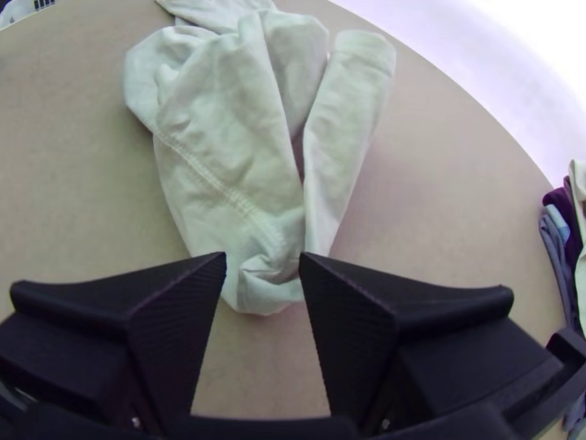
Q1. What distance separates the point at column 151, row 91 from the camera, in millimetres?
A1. About 159 mm.

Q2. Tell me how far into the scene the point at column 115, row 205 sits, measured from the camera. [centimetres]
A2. About 15.2 cm.

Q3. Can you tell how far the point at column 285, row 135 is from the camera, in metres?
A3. About 0.120 m.

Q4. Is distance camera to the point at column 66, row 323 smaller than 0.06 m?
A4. Yes.

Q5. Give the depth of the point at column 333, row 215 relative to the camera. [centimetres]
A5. About 13.3 cm.

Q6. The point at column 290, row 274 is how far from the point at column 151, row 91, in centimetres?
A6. About 15.1 cm.

